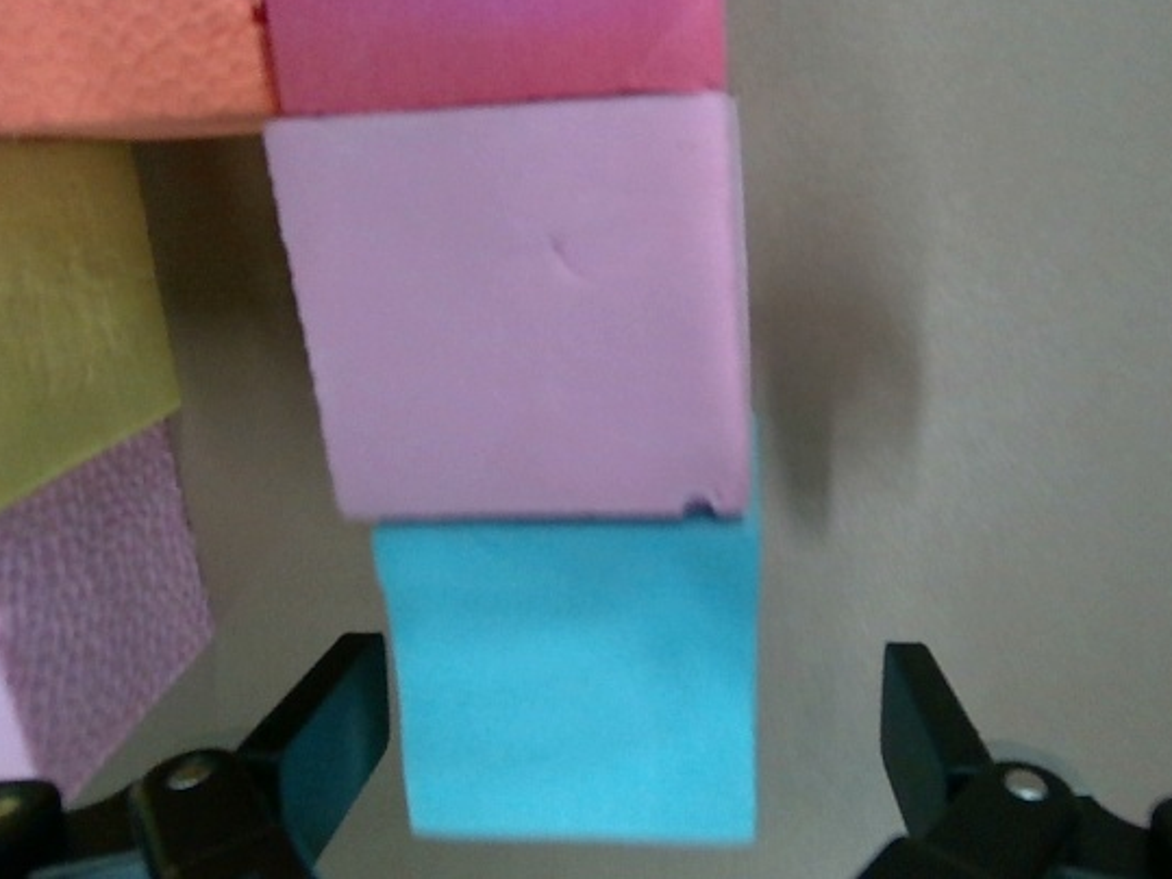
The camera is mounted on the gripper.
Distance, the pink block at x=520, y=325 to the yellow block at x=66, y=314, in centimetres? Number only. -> 9.9
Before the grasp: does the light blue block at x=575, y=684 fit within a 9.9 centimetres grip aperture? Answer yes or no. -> Yes
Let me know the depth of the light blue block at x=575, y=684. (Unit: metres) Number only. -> 0.136
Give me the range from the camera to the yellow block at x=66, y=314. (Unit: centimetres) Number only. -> 15.4
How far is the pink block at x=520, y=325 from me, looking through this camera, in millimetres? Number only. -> 118
